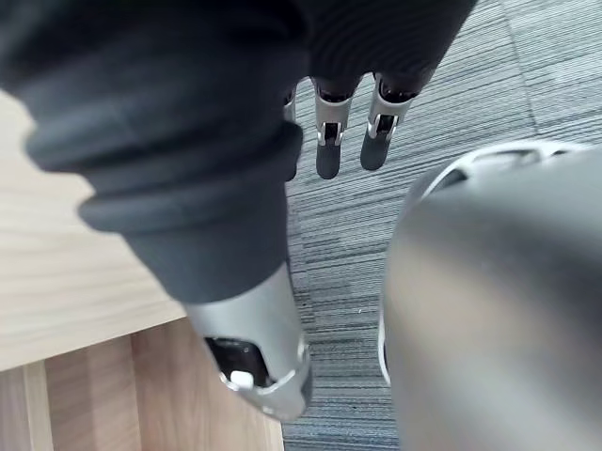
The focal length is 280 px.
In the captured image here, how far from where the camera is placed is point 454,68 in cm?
55.5

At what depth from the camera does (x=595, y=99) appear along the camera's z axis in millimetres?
477

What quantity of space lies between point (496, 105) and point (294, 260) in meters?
0.492

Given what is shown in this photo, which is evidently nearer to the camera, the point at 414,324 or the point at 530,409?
the point at 530,409

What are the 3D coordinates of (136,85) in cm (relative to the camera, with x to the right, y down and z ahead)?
(-1.9, -1.8, 3.5)

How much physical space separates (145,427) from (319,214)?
657 mm

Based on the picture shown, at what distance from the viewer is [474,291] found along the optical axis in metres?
0.115

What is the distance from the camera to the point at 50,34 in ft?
0.102

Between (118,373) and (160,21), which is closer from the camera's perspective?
(160,21)

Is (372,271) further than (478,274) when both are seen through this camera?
Yes

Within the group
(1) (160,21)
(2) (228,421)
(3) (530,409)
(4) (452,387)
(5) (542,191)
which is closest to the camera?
(1) (160,21)

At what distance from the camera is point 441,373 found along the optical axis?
0.363 feet

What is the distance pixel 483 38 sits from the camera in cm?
53.9

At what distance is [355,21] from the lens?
4.8 centimetres

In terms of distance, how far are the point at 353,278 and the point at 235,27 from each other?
0.602 m

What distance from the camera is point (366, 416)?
1.935 feet

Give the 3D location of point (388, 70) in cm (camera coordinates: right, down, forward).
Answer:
(2.1, -3.5, 6.1)

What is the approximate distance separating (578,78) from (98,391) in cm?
111.6

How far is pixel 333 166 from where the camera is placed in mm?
227

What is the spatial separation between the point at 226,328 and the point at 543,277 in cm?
10.9

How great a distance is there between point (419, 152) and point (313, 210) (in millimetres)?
245

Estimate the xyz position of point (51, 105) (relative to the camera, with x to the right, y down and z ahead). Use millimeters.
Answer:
(-31, -17, 37)

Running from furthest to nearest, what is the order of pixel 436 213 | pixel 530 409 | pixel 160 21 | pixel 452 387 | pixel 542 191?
pixel 436 213 > pixel 542 191 > pixel 452 387 > pixel 530 409 > pixel 160 21
